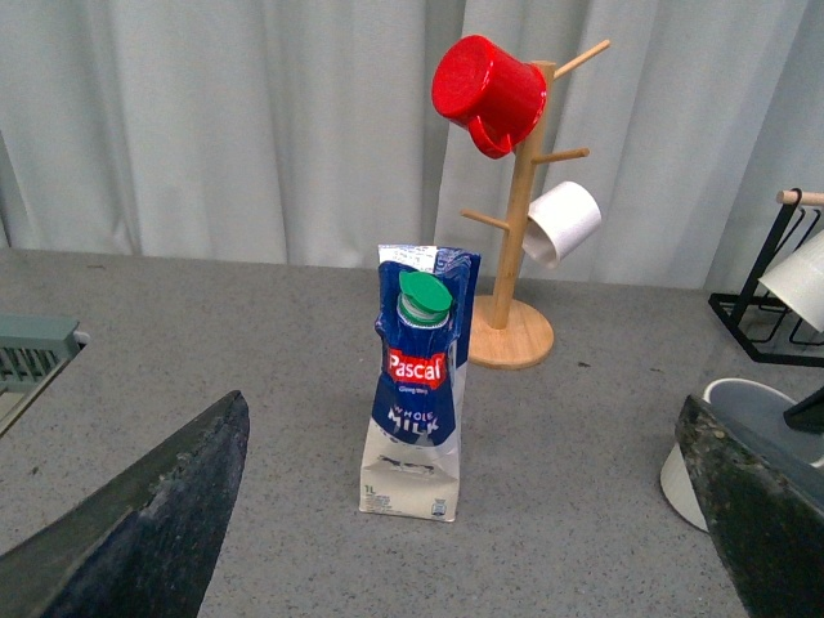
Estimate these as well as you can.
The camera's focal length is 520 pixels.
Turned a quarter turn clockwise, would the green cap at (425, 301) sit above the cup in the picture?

Yes.

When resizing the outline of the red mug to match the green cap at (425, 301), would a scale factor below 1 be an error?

No.

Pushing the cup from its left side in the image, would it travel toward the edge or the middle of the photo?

The edge.

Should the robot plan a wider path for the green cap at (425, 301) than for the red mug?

No.

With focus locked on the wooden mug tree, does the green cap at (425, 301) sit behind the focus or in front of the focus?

In front of the focus.

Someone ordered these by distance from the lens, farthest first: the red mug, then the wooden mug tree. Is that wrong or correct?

Wrong.

